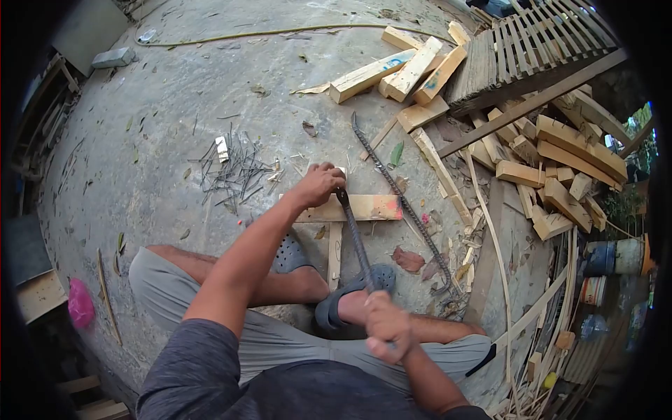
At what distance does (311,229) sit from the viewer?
0.674 m

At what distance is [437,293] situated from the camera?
0.681 m

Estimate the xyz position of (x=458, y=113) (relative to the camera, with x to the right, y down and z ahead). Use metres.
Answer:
(0.534, -0.423, 0.752)

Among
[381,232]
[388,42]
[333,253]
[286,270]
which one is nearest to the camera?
[286,270]

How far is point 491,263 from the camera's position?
0.648 m

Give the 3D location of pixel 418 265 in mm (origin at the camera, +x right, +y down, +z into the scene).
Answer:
(291, 192, 703)

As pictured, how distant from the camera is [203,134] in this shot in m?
0.636

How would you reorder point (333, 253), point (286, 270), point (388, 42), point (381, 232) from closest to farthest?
point (286, 270) < point (333, 253) < point (381, 232) < point (388, 42)

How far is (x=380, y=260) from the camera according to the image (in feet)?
2.262

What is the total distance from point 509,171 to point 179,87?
55.51 inches

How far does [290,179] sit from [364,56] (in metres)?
0.652

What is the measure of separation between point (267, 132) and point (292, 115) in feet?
0.358

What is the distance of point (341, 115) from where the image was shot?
72.1 cm

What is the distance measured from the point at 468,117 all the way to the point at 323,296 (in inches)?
37.44

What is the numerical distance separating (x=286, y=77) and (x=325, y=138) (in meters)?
0.318

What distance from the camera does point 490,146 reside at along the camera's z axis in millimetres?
660

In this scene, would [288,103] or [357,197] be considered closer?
[357,197]

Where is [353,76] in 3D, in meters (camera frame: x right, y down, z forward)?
(0.063, -0.481, 0.658)

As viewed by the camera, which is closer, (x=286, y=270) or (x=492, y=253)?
(x=286, y=270)

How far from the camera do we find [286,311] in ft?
2.056

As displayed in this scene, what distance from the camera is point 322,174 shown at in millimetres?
517

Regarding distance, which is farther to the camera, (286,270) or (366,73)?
(366,73)

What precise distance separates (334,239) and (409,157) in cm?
40.0
